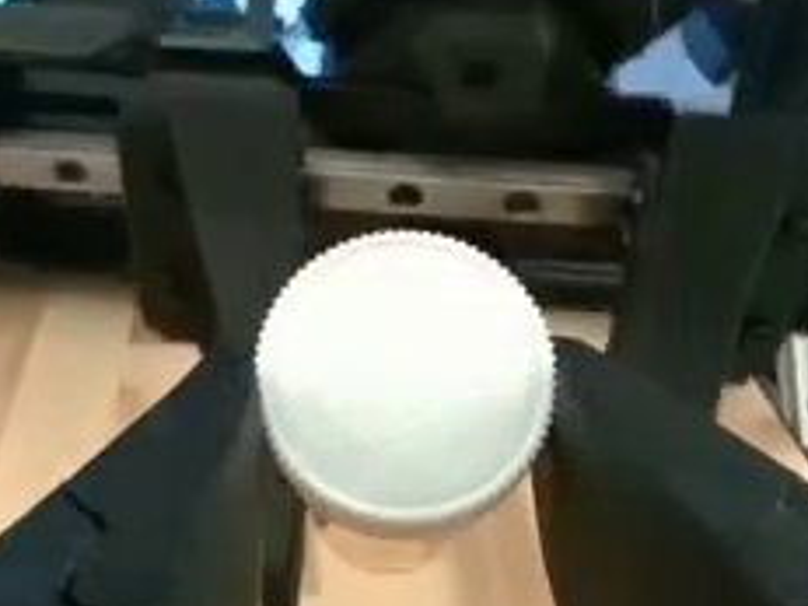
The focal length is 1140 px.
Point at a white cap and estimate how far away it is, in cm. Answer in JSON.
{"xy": [400, 341], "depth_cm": 10.1}
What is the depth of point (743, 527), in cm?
6.9
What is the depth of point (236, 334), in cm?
17.0
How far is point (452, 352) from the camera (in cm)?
10.1
